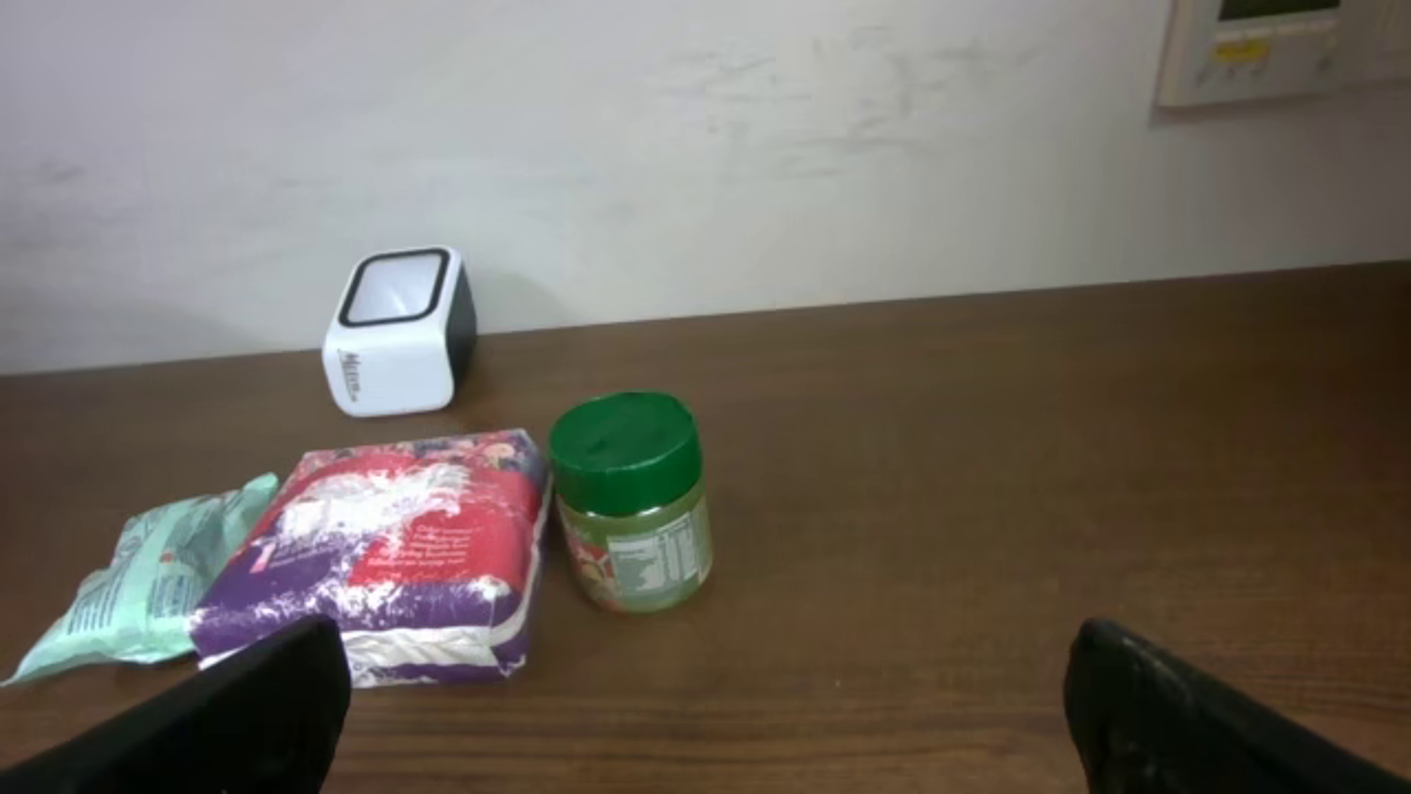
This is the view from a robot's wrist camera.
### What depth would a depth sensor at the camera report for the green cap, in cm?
30.7 centimetres

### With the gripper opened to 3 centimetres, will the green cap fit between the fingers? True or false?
false

